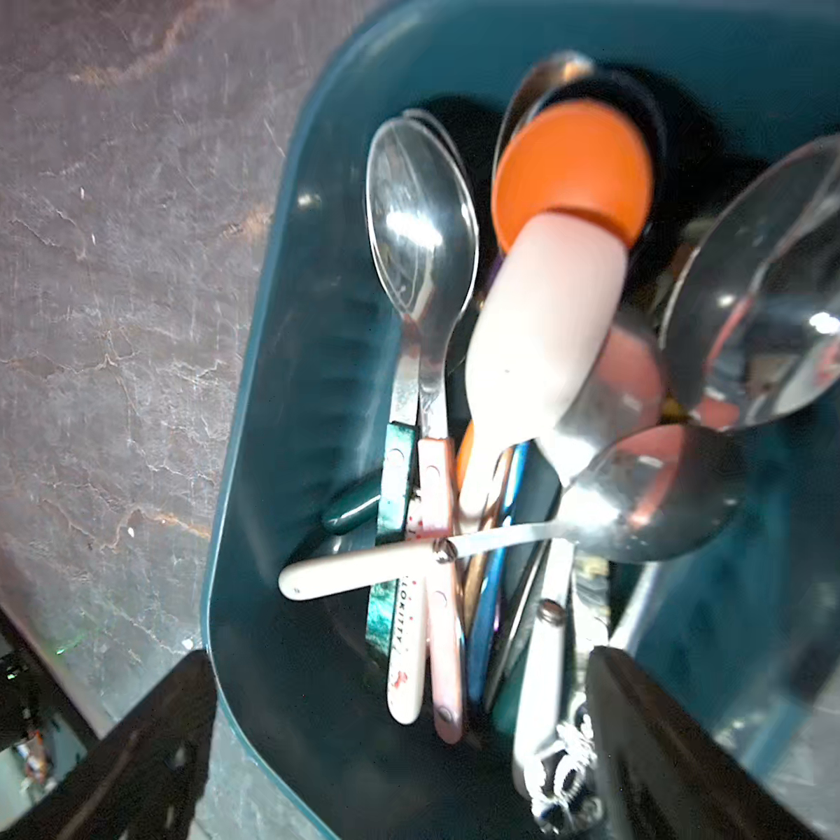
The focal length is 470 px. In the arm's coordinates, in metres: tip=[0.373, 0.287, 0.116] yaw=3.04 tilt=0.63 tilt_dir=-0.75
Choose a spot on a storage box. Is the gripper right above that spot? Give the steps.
Storage box: at (292, 365)
Spot straight below the gripper: (526, 541)
Offset right in the picture: about -0.082 m
Offset up in the picture: about 0.058 m
Picture right, in the arm's axes = (cos(yaw), sin(yaw)) = (cos(3.04), sin(3.04)) = (-0.995, 0.101)
Picture up, in the arm's axes = (-sin(yaw), cos(yaw)) = (-0.101, -0.995)
Move = offset right * picture right + offset up * picture up = -0.082 * (-0.995, 0.101) + 0.058 * (-0.101, -0.995) = (0.076, -0.066) m
Target = tip + move = (0.373, 0.287) + (0.076, -0.066) = (0.449, 0.221) m
Distance to move = sqrt(0.076^2 + (-0.066)^2) = 0.101 m
Lined up (within 0.02 m)? 0.101 >= 0.02, so no
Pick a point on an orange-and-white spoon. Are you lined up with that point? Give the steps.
Orange-and-white spoon: at (558, 292)
Spot straight below the gripper: (526, 541)
Offset right in the picture: about 0.015 m
Offset up in the picture: about 0.078 m
Picture right, in the arm's axes = (cos(yaw), sin(yaw)) = (cos(3.04), sin(3.04)) = (-0.995, 0.101)
Picture up, in the arm's axes = (-sin(yaw), cos(yaw)) = (-0.101, -0.995)
Move = offset right * picture right + offset up * picture up = 0.015 * (-0.995, 0.101) + 0.078 * (-0.101, -0.995) = (-0.023, -0.076) m
Target = tip + move = (0.373, 0.287) + (-0.023, -0.076) = (0.350, 0.211) m
Distance to move = sqrt((-0.023)^2 + (-0.076)^2) = 0.079 m
Lined up (within 0.02 m)? 0.079 >= 0.02, so no
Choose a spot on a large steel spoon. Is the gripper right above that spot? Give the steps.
Large steel spoon: at (785, 292)
Spot straight below the gripper: (526, 541)
Offset right in the picture: about 0.065 m
Offset up in the picture: about 0.075 m
Picture right, in the arm's axes = (cos(yaw), sin(yaw)) = (cos(3.04), sin(3.04)) = (-0.995, 0.101)
Picture up, in the arm's axes = (-sin(yaw), cos(yaw)) = (-0.101, -0.995)
Move = offset right * picture right + offset up * picture up = 0.065 * (-0.995, 0.101) + 0.075 * (-0.101, -0.995) = (-0.072, -0.068) m
Target = tip + move = (0.373, 0.287) + (-0.072, -0.068) = (0.301, 0.219) m
Distance to move = sqrt((-0.072)^2 + (-0.068)^2) = 0.099 m
Lined up (within 0.02 m)? 0.099 >= 0.02, so no
